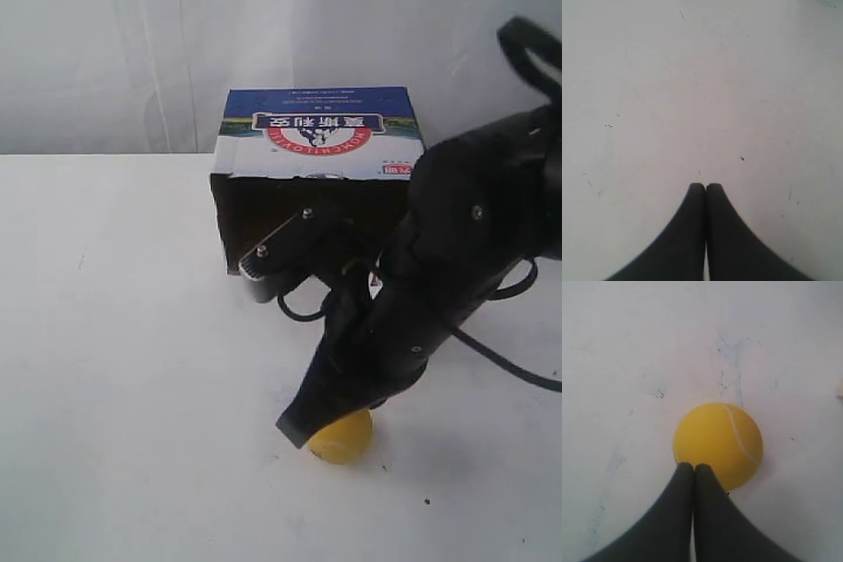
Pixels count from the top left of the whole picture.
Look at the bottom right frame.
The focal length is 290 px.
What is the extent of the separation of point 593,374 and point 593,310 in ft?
0.16

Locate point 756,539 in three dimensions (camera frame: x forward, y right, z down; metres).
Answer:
(0.070, 0.013, 0.028)

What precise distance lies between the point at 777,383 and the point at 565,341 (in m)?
0.16

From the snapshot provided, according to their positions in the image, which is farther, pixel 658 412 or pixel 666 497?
pixel 658 412

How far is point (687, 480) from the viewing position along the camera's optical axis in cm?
10.0

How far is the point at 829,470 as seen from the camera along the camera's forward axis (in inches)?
8.95

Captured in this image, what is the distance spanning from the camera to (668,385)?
218 mm

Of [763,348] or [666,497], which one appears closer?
[666,497]

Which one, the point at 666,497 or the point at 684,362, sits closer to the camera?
the point at 666,497

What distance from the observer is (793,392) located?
0.22m

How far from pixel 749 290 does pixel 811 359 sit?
7.0 centimetres

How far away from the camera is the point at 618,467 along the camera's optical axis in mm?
221

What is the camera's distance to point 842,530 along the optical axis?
9.09 inches

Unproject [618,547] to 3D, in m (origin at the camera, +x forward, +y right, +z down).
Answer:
(0.063, -0.018, 0.027)

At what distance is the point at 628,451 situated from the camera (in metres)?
0.22

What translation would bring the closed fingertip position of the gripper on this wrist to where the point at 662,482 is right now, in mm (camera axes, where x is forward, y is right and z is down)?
(102, -26, 19)

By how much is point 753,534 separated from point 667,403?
158mm

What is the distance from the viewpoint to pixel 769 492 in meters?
0.23

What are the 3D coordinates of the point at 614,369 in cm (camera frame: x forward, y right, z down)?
(21.6, -6.7, -4.0)

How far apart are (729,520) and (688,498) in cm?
1.7

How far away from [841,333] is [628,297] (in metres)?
0.16

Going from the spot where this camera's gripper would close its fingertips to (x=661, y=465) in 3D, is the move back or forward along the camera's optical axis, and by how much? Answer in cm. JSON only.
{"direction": "forward", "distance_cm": 10.1}

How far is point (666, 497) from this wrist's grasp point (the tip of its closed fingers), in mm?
33

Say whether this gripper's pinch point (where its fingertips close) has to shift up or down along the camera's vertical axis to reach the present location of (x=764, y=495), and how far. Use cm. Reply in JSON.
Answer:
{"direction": "down", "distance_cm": 3.0}

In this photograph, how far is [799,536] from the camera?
230mm
